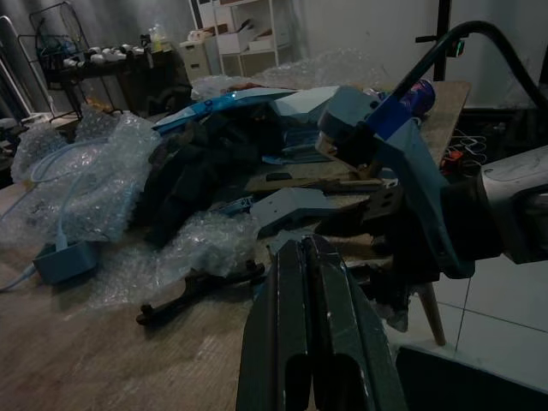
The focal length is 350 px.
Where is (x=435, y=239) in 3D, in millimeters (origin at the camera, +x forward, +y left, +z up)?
(207, -94, -20)

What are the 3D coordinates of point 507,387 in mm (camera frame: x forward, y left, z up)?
(872, -573, -451)

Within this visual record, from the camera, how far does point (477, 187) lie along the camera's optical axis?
20.2cm

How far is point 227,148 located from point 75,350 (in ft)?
0.80

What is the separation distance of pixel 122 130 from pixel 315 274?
33.3 centimetres

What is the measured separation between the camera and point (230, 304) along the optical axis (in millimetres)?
255

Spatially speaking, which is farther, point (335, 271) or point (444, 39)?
point (444, 39)

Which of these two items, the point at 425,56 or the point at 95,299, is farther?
the point at 95,299

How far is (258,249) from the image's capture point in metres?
0.30

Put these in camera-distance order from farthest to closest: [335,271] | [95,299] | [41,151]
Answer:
[41,151] > [95,299] > [335,271]

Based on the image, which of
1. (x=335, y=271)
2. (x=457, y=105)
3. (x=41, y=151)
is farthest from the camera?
(x=457, y=105)

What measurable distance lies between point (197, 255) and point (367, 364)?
0.21m

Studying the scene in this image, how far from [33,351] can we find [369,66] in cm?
55.8

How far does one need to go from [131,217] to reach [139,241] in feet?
0.08

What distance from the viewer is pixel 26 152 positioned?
0.44m

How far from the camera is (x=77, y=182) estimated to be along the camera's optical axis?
33.9cm

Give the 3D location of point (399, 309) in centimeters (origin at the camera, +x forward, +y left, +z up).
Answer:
(22.4, -7.8, -6.6)

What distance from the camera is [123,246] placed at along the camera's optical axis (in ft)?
1.05

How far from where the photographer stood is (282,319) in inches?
2.82

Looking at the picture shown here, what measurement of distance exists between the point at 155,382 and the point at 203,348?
0.109ft

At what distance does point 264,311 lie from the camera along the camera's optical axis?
7.7cm

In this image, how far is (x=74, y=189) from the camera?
0.34 m

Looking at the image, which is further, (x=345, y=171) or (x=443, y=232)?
(x=345, y=171)
